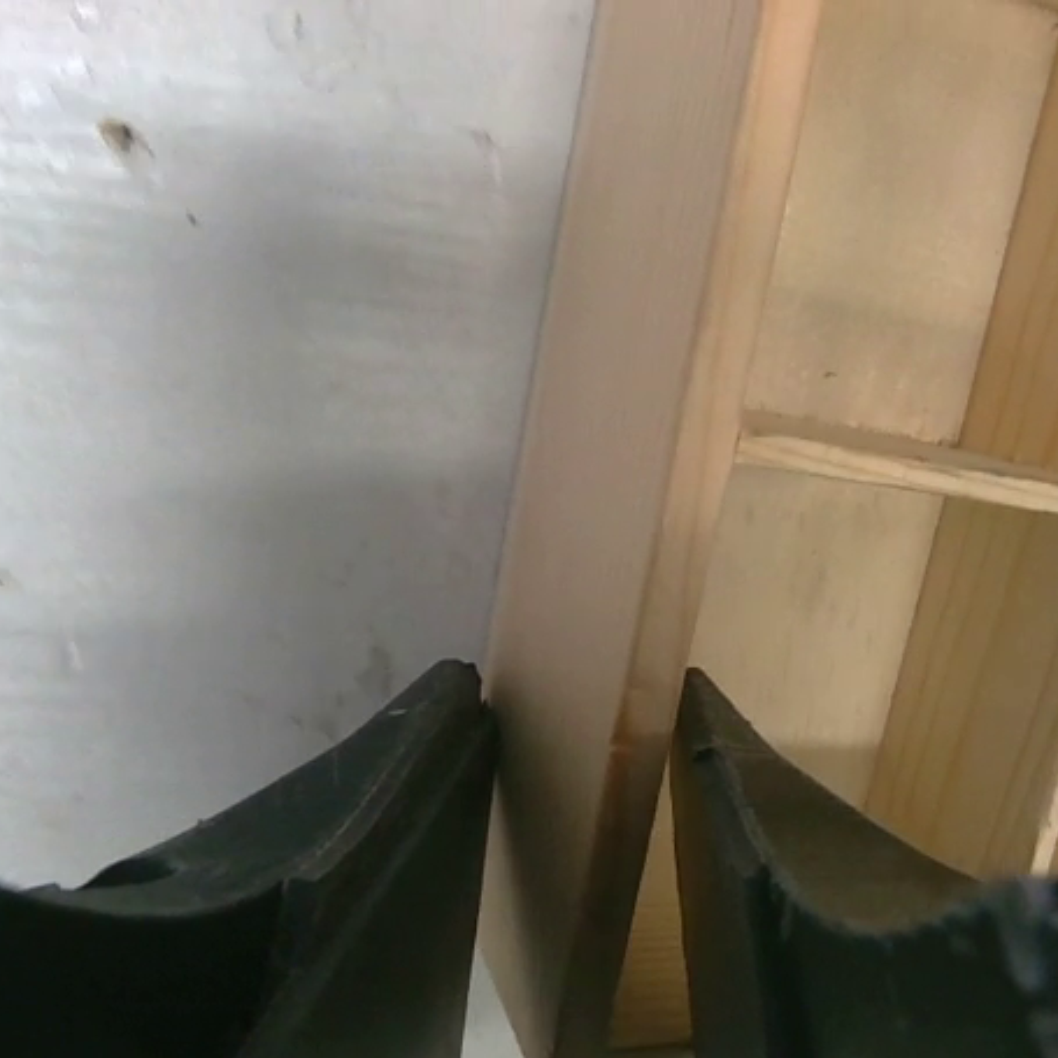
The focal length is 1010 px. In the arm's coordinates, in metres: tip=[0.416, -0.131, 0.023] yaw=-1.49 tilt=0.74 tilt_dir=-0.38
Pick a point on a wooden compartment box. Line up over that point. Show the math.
Wooden compartment box: at (938, 226)
Spot straight below the gripper: (550, 661)
Gap right in the image ≈ 0.067 m
Gap up in the image ≈ 0.068 m
Image right, in the arm's axes = (cos(yaw), sin(yaw)) = (cos(-1.49), sin(-1.49)) = (0.081, -0.997)
Image up, in the arm's axes = (-sin(yaw), cos(yaw)) = (0.997, 0.081)
Move = gap right × image right + gap up × image up = 0.067 × (0.081, -0.997) + 0.068 × (0.997, 0.081) = (0.073, -0.061) m
Goal = tip + move = (0.416, -0.131) + (0.073, -0.061) = (0.489, -0.192) m
Length of the move = √(0.073² + (-0.061)²) = 0.095 m
Lined up before moving (within 0.02 m)? 0.095 ≥ 0.02, so no
